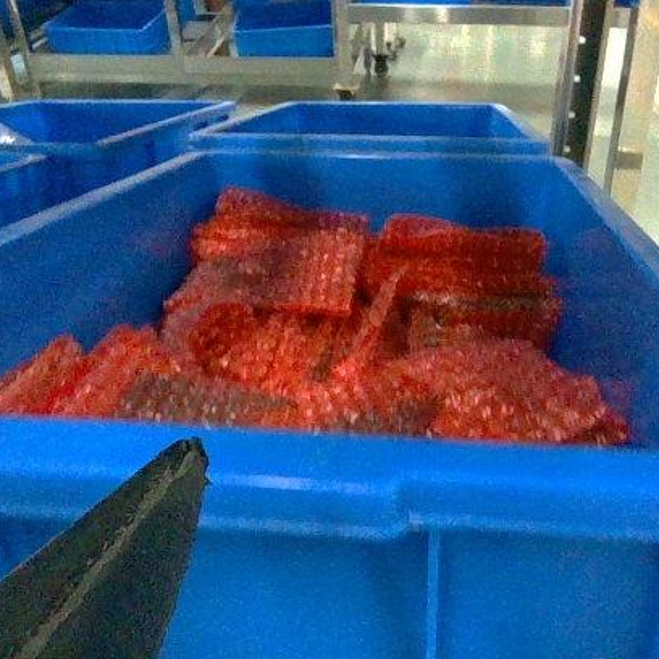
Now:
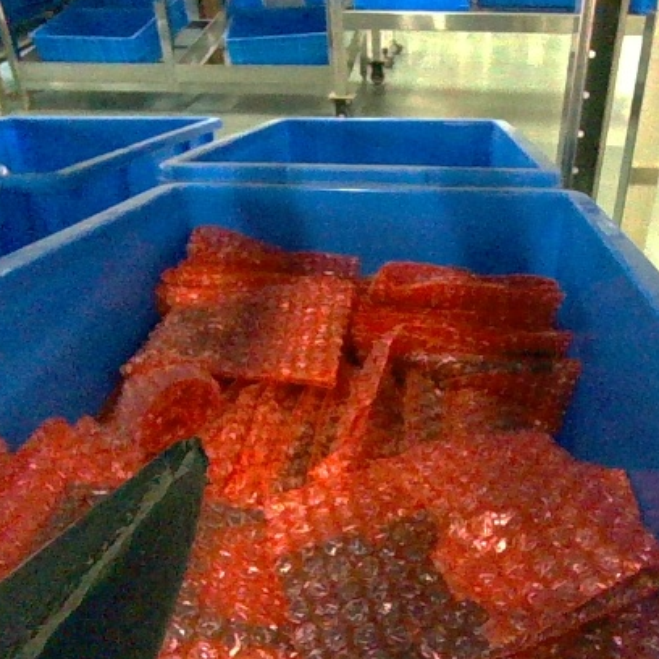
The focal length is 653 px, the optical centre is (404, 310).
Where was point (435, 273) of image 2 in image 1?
[435, 226]
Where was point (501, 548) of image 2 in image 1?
[487, 412]
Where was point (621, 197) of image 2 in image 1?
[608, 179]
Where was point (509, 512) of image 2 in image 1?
[494, 388]
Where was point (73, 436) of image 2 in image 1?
[138, 338]
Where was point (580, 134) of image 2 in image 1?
[571, 115]
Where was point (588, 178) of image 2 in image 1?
[579, 155]
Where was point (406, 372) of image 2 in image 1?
[410, 310]
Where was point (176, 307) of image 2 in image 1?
[208, 256]
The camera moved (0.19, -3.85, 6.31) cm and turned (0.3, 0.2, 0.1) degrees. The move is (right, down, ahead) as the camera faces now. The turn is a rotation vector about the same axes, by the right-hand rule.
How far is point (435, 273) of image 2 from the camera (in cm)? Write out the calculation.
Match in image 1: (435, 226)
Lens distortion: small
Corrected for the turn = (435, 226) rotated by (-0.3, -0.2, -0.1) degrees = (433, 229)
Disparity in y = 229 − 273 = -44 px
Pixels from centre = 229 − 310 = -81 px
Depth = (focal length × move down − pixels from centre × move ahead) ÷ disparity = (653 × (-3.85) − (-81) × 6.31) ÷ (-44) = (-2514.05 − (-511.11)) ÷ (-44) = -2002.94 ÷ (-44) = 45.5 cm
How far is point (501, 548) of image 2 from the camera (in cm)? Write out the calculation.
Match in image 1: (487, 412)
Lens distortion: small
Corrected for the turn = (487, 412) rotated by (-0.3, -0.2, -0.1) degrees = (485, 415)
Disparity in y = 415 − 548 = -133 px
Pixels from centre = 415 − 310 = 105 px
Depth = (focal length × move down − pixels from centre × move ahead) ÷ disparity = (653 × (-3.85) − 105 × 6.31) ÷ (-133) = (-2514.05 − 662.55) ÷ (-133) = -3176.6 ÷ (-133) = 23.9 cm
